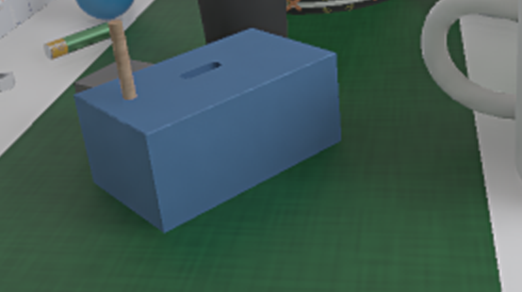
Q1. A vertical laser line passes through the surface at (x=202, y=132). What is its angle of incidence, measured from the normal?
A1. 90 degrees.

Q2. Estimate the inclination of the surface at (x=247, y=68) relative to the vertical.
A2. 90 degrees.

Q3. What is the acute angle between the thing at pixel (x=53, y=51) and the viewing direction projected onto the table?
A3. 49 degrees.

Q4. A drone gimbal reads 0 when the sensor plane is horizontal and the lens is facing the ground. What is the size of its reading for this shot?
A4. 62 degrees.

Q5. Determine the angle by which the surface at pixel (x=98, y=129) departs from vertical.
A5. 0 degrees.

